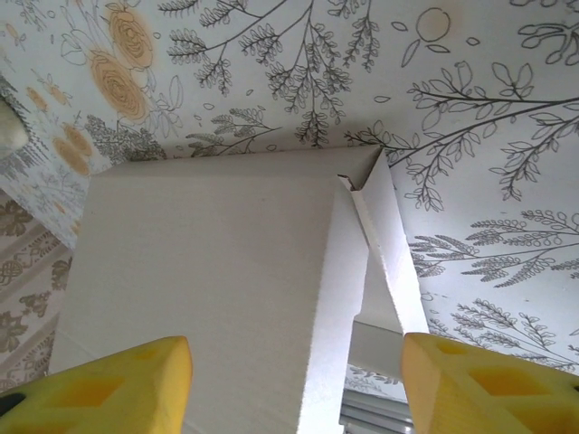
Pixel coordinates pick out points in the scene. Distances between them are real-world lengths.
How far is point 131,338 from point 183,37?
0.13 m

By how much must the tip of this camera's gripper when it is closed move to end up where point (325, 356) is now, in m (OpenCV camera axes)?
(0.008, 0.004, 0.007)

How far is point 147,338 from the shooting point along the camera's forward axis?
0.14 m

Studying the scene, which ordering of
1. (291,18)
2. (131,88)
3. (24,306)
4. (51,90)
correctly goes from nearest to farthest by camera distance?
(291,18)
(131,88)
(51,90)
(24,306)

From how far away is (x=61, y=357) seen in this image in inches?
8.19

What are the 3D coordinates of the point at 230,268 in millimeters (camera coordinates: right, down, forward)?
(-20, 17, 117)

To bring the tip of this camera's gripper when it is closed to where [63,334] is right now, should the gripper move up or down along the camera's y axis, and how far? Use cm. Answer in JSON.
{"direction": "down", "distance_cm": 3.5}

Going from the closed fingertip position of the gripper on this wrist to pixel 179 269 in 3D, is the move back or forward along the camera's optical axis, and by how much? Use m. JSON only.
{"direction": "forward", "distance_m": 0.042}

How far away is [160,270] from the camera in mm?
144

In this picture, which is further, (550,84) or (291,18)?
(291,18)

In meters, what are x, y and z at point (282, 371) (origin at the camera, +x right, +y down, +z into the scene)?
(-0.003, 0.043, 0.098)

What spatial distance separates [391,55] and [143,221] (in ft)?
0.40

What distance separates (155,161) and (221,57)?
106mm

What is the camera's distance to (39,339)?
2.006 ft

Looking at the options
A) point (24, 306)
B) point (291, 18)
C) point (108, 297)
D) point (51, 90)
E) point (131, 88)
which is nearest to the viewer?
point (291, 18)

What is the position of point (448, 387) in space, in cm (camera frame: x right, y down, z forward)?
(3.0, 3.3, 6.8)

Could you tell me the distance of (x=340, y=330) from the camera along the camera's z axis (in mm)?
106

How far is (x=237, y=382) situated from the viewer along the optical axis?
0.350 ft

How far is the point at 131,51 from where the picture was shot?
0.566 ft

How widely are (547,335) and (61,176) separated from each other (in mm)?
415

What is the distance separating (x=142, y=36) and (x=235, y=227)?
0.11 meters

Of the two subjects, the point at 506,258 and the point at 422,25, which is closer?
the point at 422,25

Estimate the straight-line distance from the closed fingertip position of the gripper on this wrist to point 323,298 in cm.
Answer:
1.5

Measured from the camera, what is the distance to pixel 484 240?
0.14 meters

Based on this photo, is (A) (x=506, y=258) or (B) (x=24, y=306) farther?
(B) (x=24, y=306)

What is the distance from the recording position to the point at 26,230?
2.071ft
